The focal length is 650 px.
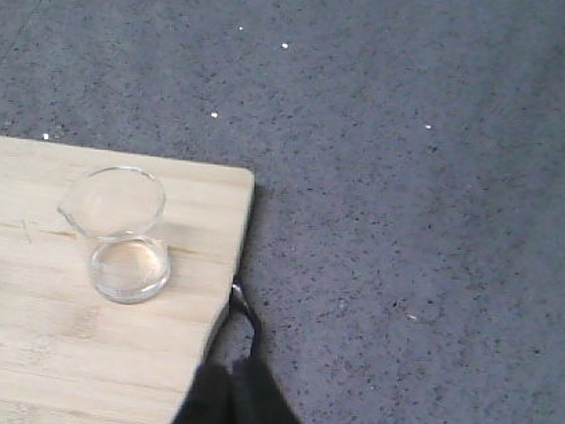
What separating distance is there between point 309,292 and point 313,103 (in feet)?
0.554

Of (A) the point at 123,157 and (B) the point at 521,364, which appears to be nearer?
(B) the point at 521,364

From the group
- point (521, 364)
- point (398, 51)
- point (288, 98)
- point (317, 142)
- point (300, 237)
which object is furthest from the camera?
point (398, 51)

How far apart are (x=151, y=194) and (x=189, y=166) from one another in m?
0.089

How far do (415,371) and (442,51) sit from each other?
29.1 centimetres

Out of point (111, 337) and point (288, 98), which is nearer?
point (111, 337)

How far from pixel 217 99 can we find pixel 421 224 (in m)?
0.177

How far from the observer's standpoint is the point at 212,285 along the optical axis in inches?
14.03

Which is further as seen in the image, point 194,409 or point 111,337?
point 111,337

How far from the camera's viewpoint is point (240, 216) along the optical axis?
15.41 inches

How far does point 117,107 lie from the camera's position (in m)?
0.476

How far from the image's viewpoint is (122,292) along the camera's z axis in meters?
0.336

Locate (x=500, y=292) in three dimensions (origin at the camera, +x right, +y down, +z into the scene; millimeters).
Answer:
(125, 47, 388)

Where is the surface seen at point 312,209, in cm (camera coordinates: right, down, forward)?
(1.9, -0.2, 42.2)

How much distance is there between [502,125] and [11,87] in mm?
361

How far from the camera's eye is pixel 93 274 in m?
0.329

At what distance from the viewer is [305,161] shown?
17.77 inches

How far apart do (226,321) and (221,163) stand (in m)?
0.125

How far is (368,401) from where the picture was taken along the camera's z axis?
0.338 metres

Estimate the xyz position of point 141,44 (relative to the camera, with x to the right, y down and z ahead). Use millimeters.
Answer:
(-114, -135, 527)

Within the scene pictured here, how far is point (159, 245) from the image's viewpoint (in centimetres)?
33.3

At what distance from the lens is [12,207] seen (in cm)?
38.5

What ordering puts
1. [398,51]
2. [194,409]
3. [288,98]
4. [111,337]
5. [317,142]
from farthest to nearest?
[398,51]
[288,98]
[317,142]
[111,337]
[194,409]
